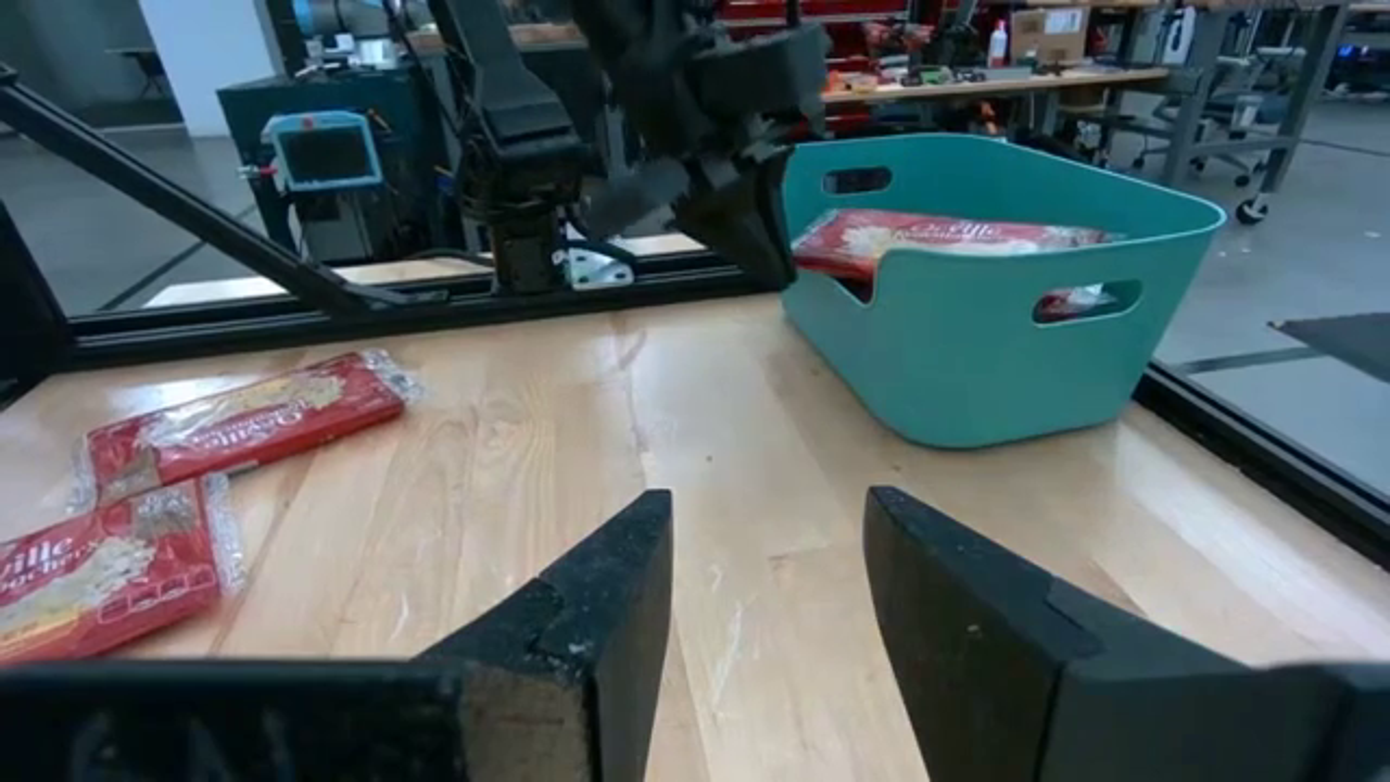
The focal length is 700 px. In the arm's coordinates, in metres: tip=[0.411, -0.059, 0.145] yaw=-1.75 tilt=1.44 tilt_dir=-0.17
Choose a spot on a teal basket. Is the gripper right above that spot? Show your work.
Teal basket: pixel (971, 376)
Where the gripper would land: below the image
Gap right in the image ≈ 0.121 m
Gap up in the image ≈ 0.230 m
Image right, in the arm's axes = (cos(yaw), sin(yaw)) = (cos(-1.75), sin(-1.75)) = (-0.178, -0.984)
Image up, in the arm's axes = (-sin(yaw), cos(yaw)) = (0.984, -0.178)
Move = gap right × image right + gap up × image up = 0.121 × (-0.178, -0.984) + 0.230 × (0.984, -0.178) = (0.205, -0.160) m
New position = tip + move = (0.411, -0.059) + (0.205, -0.160) = (0.616, -0.219) m
Length of the move = √(0.205² + (-0.160)²) = 0.260 m
Lined up (within 0.02 m)? 0.260 ≥ 0.02, so no
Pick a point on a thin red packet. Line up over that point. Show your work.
Thin red packet: pixel (848, 240)
Where the gripper would land: below the image
Gap right in the image ≈ 0.080 m
Gap up in the image ≈ 0.355 m
Image right, in the arm's axes = (cos(yaw), sin(yaw)) = (cos(-1.75), sin(-1.75)) = (-0.178, -0.984)
Image up, in the arm's axes = (-sin(yaw), cos(yaw)) = (0.984, -0.178)
Move = gap right × image right + gap up × image up = 0.080 × (-0.178, -0.984) + 0.355 × (0.984, -0.178) = (0.335, -0.142) m
New position = tip + move = (0.411, -0.059) + (0.335, -0.142) = (0.746, -0.201) m
Length of the move = √(0.335² + (-0.142)²) = 0.364 m
Lined up before the move (within 0.02 m)? 0.364 ≥ 0.02, so no
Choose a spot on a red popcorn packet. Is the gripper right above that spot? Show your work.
Red popcorn packet: pixel (244, 426)
Where the gripper would land: below the image
Gap right in the image ≈ -0.288 m
Gap up in the image ≈ 0.265 m
Image right, in the arm's axes = (cos(yaw), sin(yaw)) = (cos(-1.75), sin(-1.75)) = (-0.178, -0.984)
Image up, in the arm's axes = (-sin(yaw), cos(yaw)) = (0.984, -0.178)
Move = gap right × image right + gap up × image up = -0.288 × (-0.178, -0.984) + 0.265 × (0.984, -0.178) = (0.312, 0.236) m
New position = tip + move = (0.411, -0.059) + (0.312, 0.236) = (0.723, 0.177) m
Length of the move = √(0.312² + 0.236²) = 0.391 m
Lined up (within 0.02 m)? 0.391 ≥ 0.02, so no
